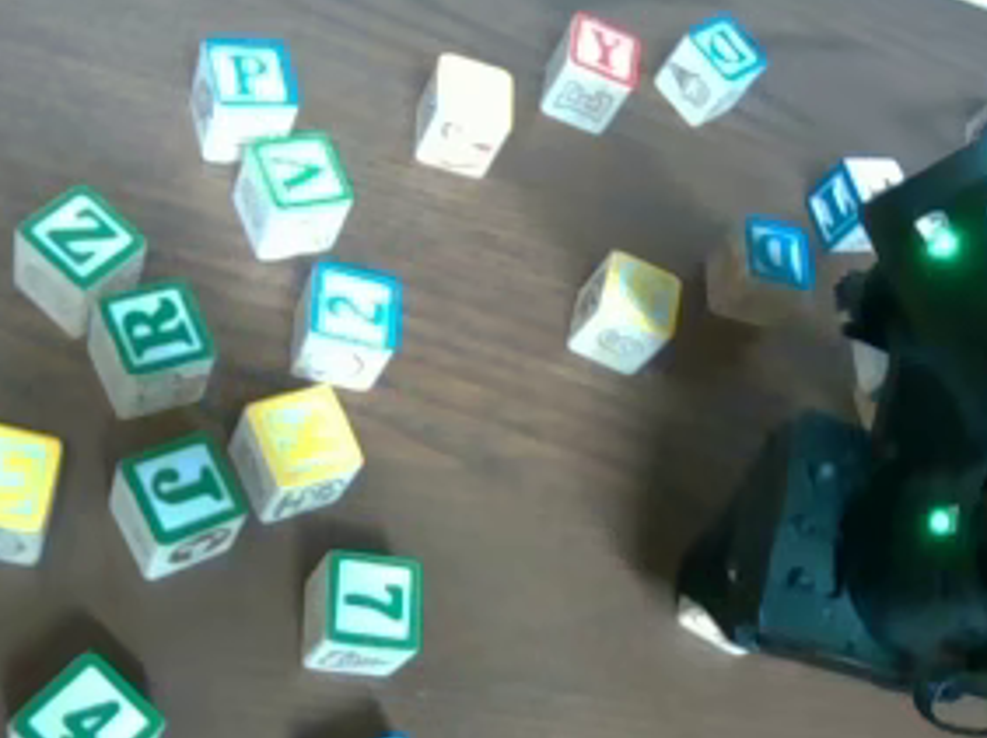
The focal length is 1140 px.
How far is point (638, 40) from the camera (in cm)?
52.6
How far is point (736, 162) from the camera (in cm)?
51.8
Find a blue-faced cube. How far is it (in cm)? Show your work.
Position in the image: (348, 316)
Edges: (299, 314), (401, 340)
Span in pixels = √((401 - 299)² + (340 - 314)²) = 105 px
Real span ≈ 3.5 cm
Distance from the camera = focal length × real span / span in pixels = 1140 × 3.5 / 105 = 38.0 cm
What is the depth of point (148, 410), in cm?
37.5
